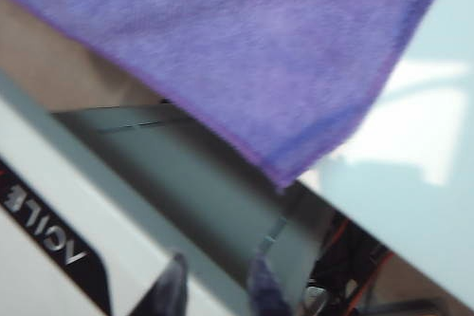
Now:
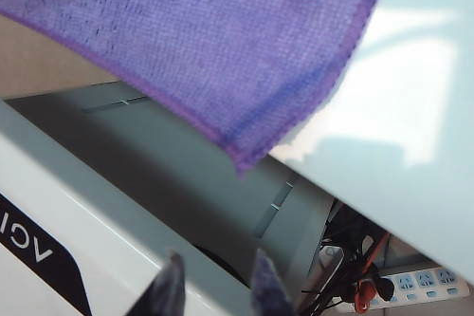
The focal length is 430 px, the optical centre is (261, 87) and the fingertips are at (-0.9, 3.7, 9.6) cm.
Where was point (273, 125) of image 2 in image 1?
[306, 152]
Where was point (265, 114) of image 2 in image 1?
[299, 143]
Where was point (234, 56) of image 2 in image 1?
[277, 94]
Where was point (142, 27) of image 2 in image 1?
[202, 63]
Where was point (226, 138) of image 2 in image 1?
[265, 160]
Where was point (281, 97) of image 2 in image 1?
[313, 130]
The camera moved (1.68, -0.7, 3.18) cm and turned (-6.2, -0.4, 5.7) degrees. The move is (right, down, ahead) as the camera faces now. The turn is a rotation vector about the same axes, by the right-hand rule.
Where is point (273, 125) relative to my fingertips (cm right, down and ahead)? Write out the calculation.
Match in image 1: (306, 152)
Lens distortion: small
With the camera's turn undone = (306, 152) rotated by (6.2, 0.4, -5.7) degrees = (312, 100)
Parallax in x = 312 − 273 = 39 px
Pixels from centre = 312 − 261 = 51 px
Depth = (focal length × move right − pixels from centre × move ahead) ÷ parallax = (430 × 1.68 − 51 × 3.18) ÷ 39 = (722.4 − 162.18) ÷ 39 = 560.22 ÷ 39 = 14.4 cm
Right of the camera = (x − centre x) × depth ÷ focal length = (273 − 261) × 14.4 ÷ 430 = 0.4 cm
Down from the camera = (y − centre y) × depth ÷ focal length = (125 − 87) × 14.4 ÷ 430 = 1.3 cm
From the fingertips = (right, down, depth) − fingertips = (0.4, 1.3, 14.4) − (-0.9, 3.7, 9.6) = (1.3, -2.4, 4.8) cm
Would closing now pinch that exact spot? no
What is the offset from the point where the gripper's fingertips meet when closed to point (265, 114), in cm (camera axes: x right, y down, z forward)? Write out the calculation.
Match in image 1: (299, 143)
Lens distortion: small
With the camera's turn undone = (299, 143) rotated by (6.2, 0.4, -5.7) degrees = (305, 92)
Parallax in x = 305 − 265 = 40 px
Pixels from centre = 305 − 261 = 44 px
Depth = (focal length × move right − pixels from centre × move ahead) ÷ parallax = (430 × 1.68 − 44 × 3.18) ÷ 40 = (722.4 − 139.92) ÷ 40 = 582.48 ÷ 40 = 14.6 cm
Right of the camera = (x − centre x) × depth ÷ focal length = (265 − 261) × 14.6 ÷ 430 = 0.1 cm
Down from the camera = (y − centre y) × depth ÷ focal length = (114 − 87) × 14.6 ÷ 430 = 0.9 cm
From the fingertips = (right, down, depth) − fingertips = (0.1, 0.9, 14.6) − (-0.9, 3.7, 9.6) = (1.0, -2.8, 5.0) cm
Would closing now pinch that exact spot? no
